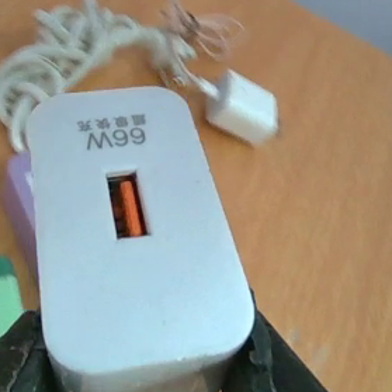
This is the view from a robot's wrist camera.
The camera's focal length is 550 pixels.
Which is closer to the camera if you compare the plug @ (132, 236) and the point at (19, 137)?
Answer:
plug @ (132, 236)
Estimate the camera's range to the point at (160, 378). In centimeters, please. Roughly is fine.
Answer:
8
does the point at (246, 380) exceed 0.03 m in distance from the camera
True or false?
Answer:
true
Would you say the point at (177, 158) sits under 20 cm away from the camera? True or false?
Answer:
true
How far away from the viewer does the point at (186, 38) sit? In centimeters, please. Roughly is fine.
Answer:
42
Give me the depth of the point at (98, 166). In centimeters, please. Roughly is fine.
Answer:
9
